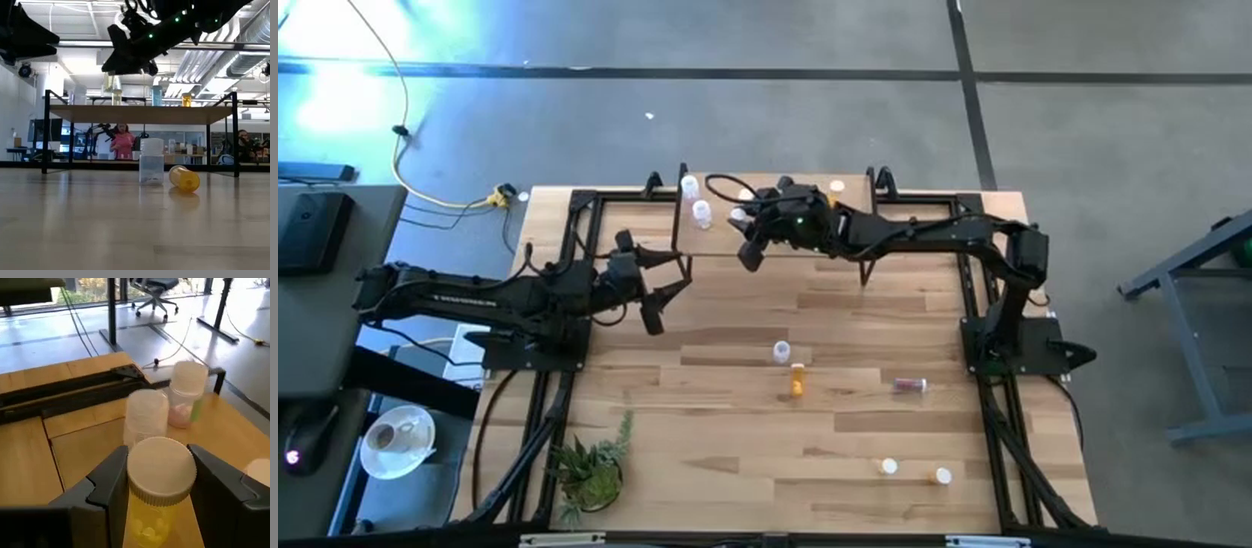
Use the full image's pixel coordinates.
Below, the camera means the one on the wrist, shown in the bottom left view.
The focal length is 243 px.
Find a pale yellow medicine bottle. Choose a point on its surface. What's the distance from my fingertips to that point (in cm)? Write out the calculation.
Where the fingertips would meet: pixel (160, 453), depth ~ 10.9 cm
Pale yellow medicine bottle: pixel (154, 496), depth ~ 8.1 cm
Ahead = object depth - fingertip depth = 8.1 - 10.9 = -2.8 cm
Right of the fingertips ~ -0.5 cm
Down from the fingertips ~ 0.9 cm
Total distance = sqrt(ahead**2 + right**2 + down**2) = sqrt((-2.8)**2 + (-0.5)**2 + 0.9**2) = 3.0 cm
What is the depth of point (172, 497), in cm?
8.1
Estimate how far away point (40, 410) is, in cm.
46.6
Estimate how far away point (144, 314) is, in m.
3.433
